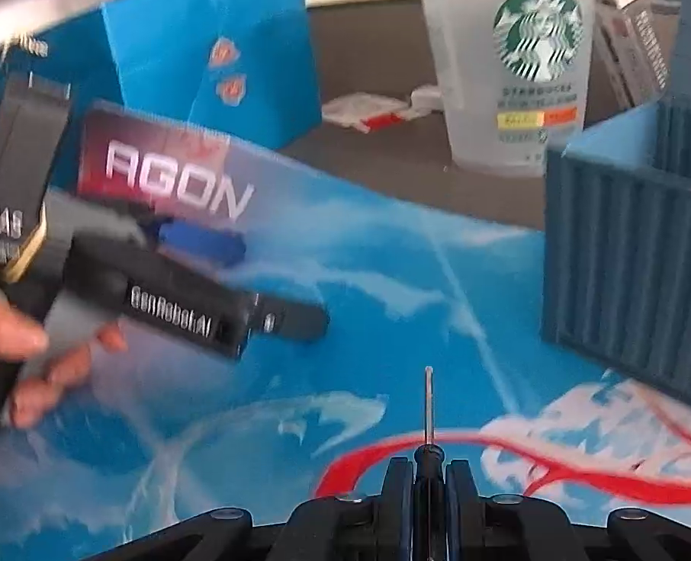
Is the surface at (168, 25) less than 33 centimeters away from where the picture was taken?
No.

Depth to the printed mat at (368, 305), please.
From where the picture was taken, the printed mat at (368, 305) is about 30.6 centimeters away.

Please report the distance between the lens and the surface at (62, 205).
The surface at (62, 205) sits 26.2 centimeters from the camera.

